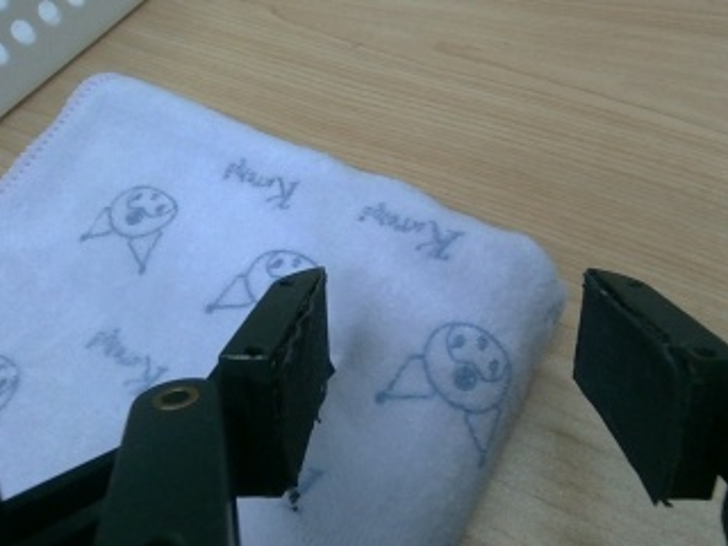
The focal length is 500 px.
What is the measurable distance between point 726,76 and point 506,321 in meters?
0.146

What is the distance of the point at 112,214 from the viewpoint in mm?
149

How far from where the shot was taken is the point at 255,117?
0.668 feet

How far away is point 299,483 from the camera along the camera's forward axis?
3.81 inches

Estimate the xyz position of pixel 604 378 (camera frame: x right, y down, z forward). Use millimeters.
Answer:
(43, 19, 85)

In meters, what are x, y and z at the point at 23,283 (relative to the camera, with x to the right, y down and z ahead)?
(-0.093, 0.003, 0.144)

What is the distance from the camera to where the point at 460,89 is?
0.625 feet

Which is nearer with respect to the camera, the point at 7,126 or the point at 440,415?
the point at 440,415

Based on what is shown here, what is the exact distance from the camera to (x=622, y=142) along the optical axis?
16.2cm

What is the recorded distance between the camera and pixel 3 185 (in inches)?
6.35

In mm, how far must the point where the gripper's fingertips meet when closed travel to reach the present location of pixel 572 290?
49

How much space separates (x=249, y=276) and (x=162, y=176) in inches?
1.93

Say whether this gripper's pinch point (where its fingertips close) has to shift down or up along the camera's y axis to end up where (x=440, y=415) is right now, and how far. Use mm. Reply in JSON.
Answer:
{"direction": "down", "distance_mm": 22}

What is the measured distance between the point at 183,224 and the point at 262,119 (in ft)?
0.254

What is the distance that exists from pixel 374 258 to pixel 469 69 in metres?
0.117

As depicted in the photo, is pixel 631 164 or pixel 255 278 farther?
pixel 631 164

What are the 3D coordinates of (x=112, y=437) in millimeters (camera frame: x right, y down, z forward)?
(-54, 36, 113)

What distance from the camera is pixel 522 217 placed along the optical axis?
154mm

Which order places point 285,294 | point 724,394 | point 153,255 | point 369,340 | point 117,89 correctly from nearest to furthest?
point 724,394 → point 285,294 → point 369,340 → point 153,255 → point 117,89

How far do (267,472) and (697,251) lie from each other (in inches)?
5.26

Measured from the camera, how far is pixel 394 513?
0.091 meters

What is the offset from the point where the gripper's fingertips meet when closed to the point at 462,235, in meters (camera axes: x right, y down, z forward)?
(0.004, -0.015, 0.004)

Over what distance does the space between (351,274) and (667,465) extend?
75 mm

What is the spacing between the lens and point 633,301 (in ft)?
0.258

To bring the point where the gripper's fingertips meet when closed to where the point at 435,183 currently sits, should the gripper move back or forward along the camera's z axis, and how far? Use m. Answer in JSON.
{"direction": "forward", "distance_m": 0.057}

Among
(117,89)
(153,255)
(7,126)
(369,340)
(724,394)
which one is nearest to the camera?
(724,394)

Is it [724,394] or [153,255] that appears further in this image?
[153,255]
